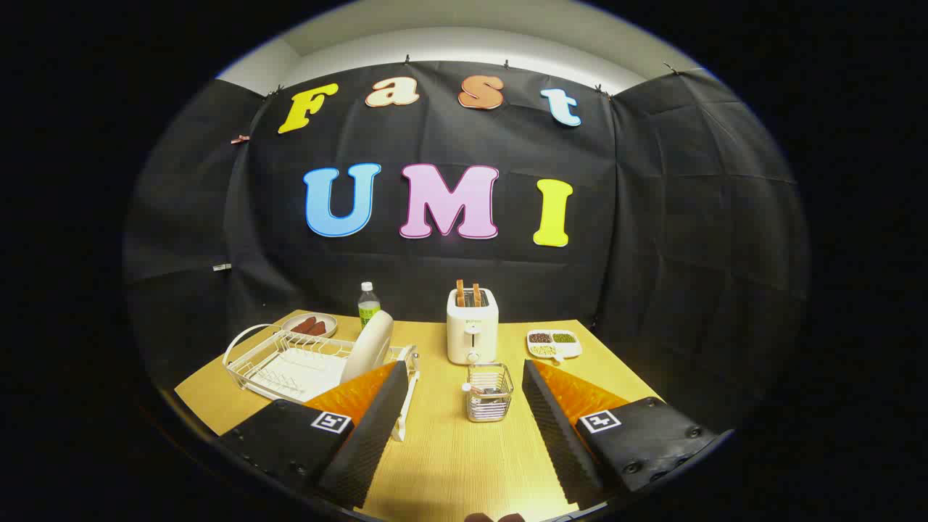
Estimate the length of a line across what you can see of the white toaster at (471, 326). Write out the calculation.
Actual size ≈ 11.4 cm
Edge pixels: (446, 326), (497, 326)
Size in pixels = 497 − 446 = 51 px
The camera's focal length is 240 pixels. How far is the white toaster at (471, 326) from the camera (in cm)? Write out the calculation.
Depth = focal length × actual size ÷ size in pixels = 240 × 11.4 ÷ 51 = 53.6 cm
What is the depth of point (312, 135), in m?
0.662
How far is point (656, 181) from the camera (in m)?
0.705
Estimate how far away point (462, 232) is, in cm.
83.2
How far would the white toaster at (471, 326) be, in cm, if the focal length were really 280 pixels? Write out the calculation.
Depth = focal length × actual size ÷ size in pixels = 280 × 11.4 ÷ 51 = 62.6 cm
